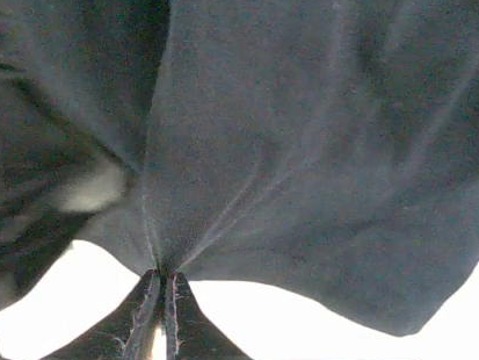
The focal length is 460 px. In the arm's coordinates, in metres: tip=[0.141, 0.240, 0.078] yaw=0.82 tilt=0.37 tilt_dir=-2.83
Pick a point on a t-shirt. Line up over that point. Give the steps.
T-shirt: at (323, 123)
Where the gripper would land: (206, 199)
Error right in the image ≈ 0.039 m
Error up in the image ≈ 0.032 m
Image right, in the arm's axes = (cos(yaw), sin(yaw)) = (cos(0.82), sin(0.82)) = (0.682, 0.731)
Image up, in the arm's axes = (-sin(yaw), cos(yaw)) = (-0.731, 0.682)
Move = error right · image right + error up · image up = 0.039 · (0.682, 0.731) + 0.032 · (-0.731, 0.682) = (0.003, 0.050) m
New position = tip + move = (0.141, 0.240) + (0.003, 0.050) = (0.144, 0.290) m
Distance to move = √(0.003² + 0.050²) = 0.050 m
Lined up before moving (within 0.02 m)? 0.050 ≥ 0.02, so no
